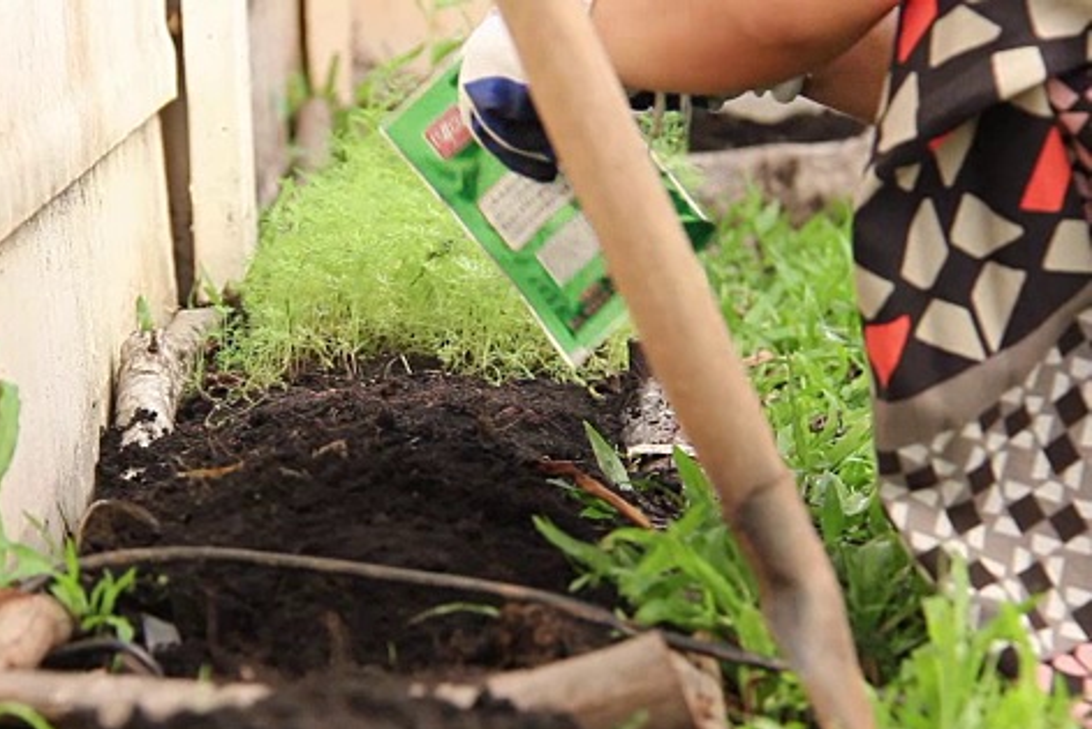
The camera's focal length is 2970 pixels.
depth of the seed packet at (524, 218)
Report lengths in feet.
Around 7.2 ft

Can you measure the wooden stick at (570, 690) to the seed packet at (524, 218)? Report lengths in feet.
Around 2.0 ft

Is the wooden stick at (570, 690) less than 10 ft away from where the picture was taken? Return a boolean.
True

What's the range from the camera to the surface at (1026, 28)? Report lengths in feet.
Around 6.0 ft

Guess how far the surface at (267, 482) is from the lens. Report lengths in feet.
Around 6.7 ft

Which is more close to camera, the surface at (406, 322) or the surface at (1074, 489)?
The surface at (1074, 489)

